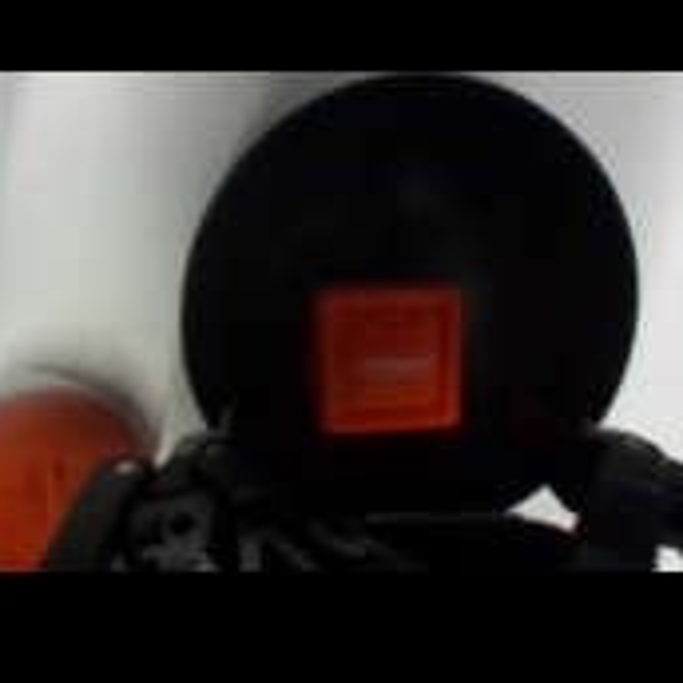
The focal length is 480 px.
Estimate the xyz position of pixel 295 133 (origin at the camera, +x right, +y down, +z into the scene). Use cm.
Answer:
(-1.7, -7.6, 17.1)

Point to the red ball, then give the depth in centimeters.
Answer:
[17, 474], 15.9 centimeters

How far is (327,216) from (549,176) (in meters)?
0.092

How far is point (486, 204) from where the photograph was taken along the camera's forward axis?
217 millimetres

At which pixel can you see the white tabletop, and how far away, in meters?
(57, 216), 0.205 meters

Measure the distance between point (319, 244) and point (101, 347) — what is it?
11.3 cm

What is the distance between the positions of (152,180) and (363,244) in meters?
0.101

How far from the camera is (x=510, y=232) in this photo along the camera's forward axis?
21.8 centimetres

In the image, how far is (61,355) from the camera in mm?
213

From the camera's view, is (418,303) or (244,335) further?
(244,335)

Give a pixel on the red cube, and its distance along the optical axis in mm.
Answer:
(383,363), 180 mm

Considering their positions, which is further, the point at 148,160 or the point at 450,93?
the point at 148,160

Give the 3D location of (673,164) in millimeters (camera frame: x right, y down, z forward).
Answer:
(170, -91, 259)

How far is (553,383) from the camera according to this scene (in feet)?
0.709

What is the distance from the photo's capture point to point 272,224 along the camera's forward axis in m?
0.208

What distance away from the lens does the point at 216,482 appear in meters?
0.096

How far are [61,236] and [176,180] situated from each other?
58mm

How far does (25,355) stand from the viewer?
8.27 inches

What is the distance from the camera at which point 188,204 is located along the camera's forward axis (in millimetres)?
215

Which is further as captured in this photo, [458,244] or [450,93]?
[458,244]
